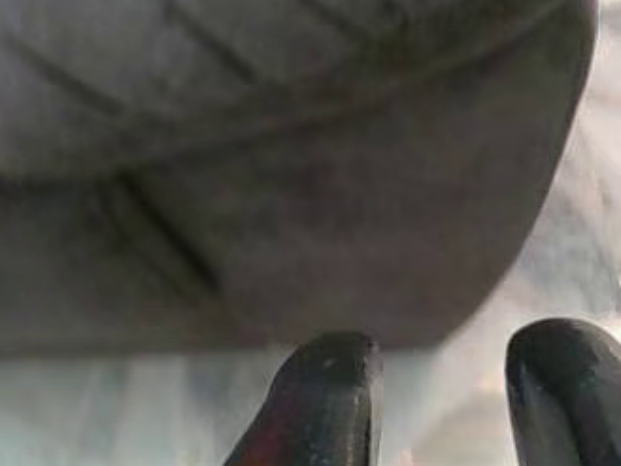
What depth does the camera see the point at 276,63 at? The point at 276,63 sits about 0.240 m away.
Can you tell me which is farther away, the point at 172,399 or the point at 74,161? The point at 172,399, by depth.
What distance is the point at 231,397 from the camera at? Close to 0.725 m.
